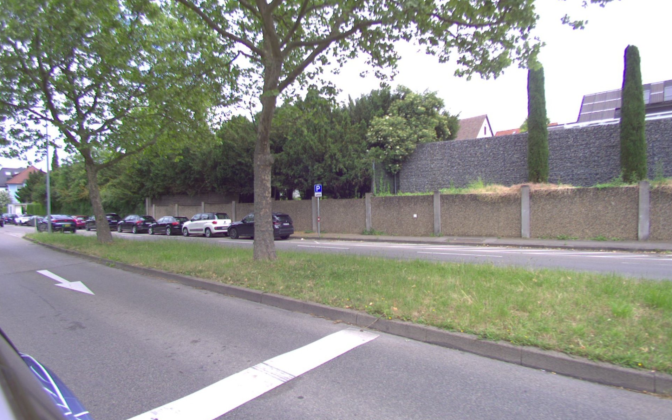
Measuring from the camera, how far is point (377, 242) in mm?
17928

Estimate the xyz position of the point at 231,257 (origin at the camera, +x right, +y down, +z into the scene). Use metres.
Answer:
(-3.01, 1.32, 10.08)

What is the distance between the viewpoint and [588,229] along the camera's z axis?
47.7ft

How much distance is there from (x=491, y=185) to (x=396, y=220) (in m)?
5.07

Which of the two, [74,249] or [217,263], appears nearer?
[217,263]

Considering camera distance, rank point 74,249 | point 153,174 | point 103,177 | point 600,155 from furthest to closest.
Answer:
point 103,177
point 153,174
point 600,155
point 74,249

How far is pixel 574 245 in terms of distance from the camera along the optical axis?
43.9 ft

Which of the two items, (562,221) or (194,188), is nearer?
(562,221)

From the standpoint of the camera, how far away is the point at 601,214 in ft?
46.8

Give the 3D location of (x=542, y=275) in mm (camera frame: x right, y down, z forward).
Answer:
(3912, 1200, 6697)

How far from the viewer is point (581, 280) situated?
613cm

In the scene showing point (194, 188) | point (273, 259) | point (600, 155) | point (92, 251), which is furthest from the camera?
point (194, 188)

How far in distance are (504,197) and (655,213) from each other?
5.16 m

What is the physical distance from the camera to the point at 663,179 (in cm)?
1323

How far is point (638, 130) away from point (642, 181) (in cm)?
205

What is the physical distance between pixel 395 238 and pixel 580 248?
7.98 m

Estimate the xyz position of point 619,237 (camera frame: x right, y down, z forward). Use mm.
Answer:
(11147, 1046, 13954)

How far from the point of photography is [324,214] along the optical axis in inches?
870

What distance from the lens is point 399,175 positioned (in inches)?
919

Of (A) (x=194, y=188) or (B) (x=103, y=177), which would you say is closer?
(A) (x=194, y=188)

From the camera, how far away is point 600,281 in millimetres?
6054

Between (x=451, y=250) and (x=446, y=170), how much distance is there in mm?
8194

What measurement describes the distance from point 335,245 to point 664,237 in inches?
503
